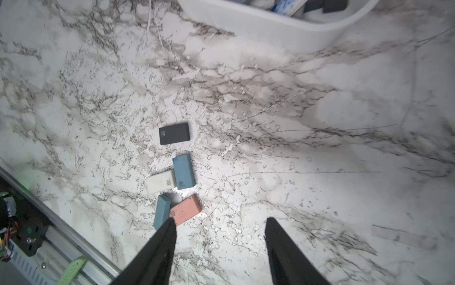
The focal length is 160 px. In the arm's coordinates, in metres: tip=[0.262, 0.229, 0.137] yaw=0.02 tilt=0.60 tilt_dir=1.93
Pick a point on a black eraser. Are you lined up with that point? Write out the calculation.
Black eraser: pixel (174, 134)
Spot straight below the gripper: (243, 186)
Gap right in the image ≈ -0.101 m
Gap up in the image ≈ 0.069 m
Image right, in the arm's axes = (cos(yaw), sin(yaw)) = (cos(0.02), sin(0.02)) = (1.000, 0.020)
Image up, in the arm's axes = (-sin(yaw), cos(yaw)) = (-0.020, 1.000)
Move = gap right * image right + gap up * image up = -0.101 * (1.000, 0.020) + 0.069 * (-0.020, 1.000) = (-0.102, 0.067) m
New position = tip + move = (0.262, 0.229) + (-0.102, 0.067) = (0.160, 0.296) m
Length of the move = sqrt((-0.102)^2 + 0.067^2) = 0.122 m
Lined up (within 0.02 m)? 0.122 >= 0.02, so no
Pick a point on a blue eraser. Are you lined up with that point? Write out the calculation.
Blue eraser: pixel (182, 161)
Spot straight below the gripper: (243, 186)
Gap right in the image ≈ -0.087 m
Gap up in the image ≈ 0.031 m
Image right, in the arm's axes = (cos(yaw), sin(yaw)) = (cos(0.02), sin(0.02)) = (1.000, 0.020)
Image up, in the arm's axes = (-sin(yaw), cos(yaw)) = (-0.020, 1.000)
Move = gap right * image right + gap up * image up = -0.087 * (1.000, 0.020) + 0.031 * (-0.020, 1.000) = (-0.088, 0.029) m
New position = tip + move = (0.262, 0.229) + (-0.088, 0.029) = (0.174, 0.258) m
Length of the move = sqrt((-0.088)^2 + 0.029^2) = 0.093 m
Lined up (within 0.02 m)? 0.093 >= 0.02, so no
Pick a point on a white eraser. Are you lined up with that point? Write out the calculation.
White eraser: pixel (161, 181)
Spot straight below the gripper: (243, 186)
Gap right in the image ≈ -0.120 m
Gap up in the image ≈ 0.003 m
Image right, in the arm's axes = (cos(yaw), sin(yaw)) = (cos(0.02), sin(0.02)) = (1.000, 0.020)
Image up, in the arm's axes = (-sin(yaw), cos(yaw)) = (-0.020, 1.000)
Move = gap right * image right + gap up * image up = -0.120 * (1.000, 0.020) + 0.003 * (-0.020, 1.000) = (-0.120, 0.001) m
New position = tip + move = (0.262, 0.229) + (-0.120, 0.001) = (0.142, 0.230) m
Length of the move = sqrt((-0.120)^2 + 0.001^2) = 0.120 m
Lined up (within 0.02 m)? 0.120 >= 0.02, so no
